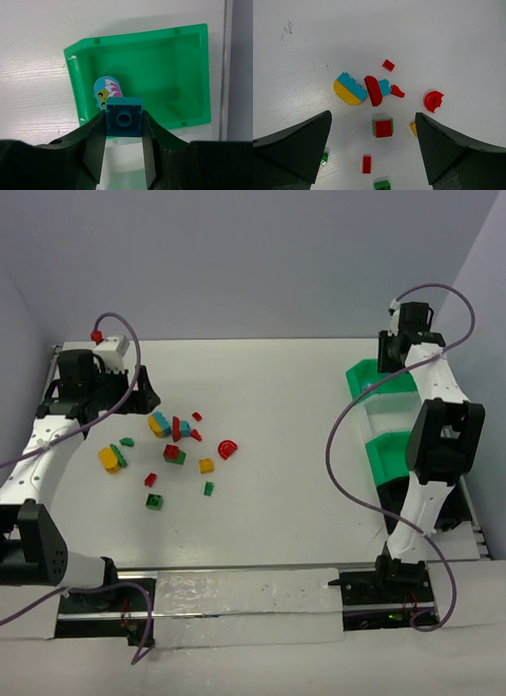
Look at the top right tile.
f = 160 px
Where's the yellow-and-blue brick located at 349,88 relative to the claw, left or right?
left
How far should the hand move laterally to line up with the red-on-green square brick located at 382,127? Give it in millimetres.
13 mm right
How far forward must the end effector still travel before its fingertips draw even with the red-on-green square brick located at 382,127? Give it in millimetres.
~63 mm
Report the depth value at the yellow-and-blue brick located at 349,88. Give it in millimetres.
~295 mm
